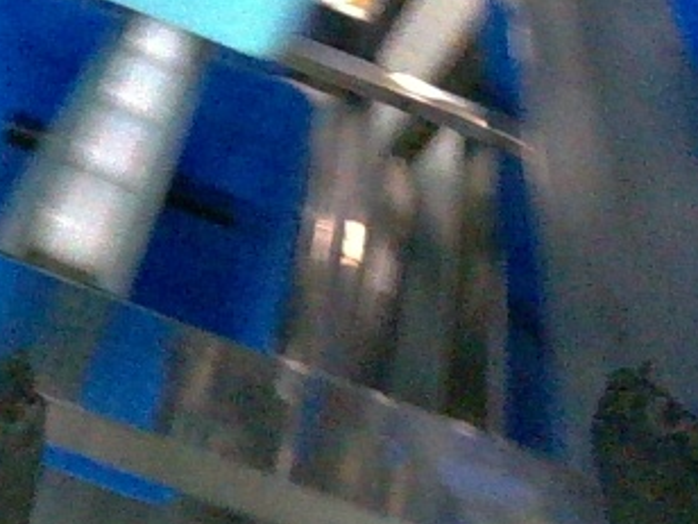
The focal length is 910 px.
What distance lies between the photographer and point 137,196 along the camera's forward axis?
0.364 meters

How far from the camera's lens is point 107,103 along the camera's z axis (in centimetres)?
38.6

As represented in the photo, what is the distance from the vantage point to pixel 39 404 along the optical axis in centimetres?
9.8

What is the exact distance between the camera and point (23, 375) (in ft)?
0.313
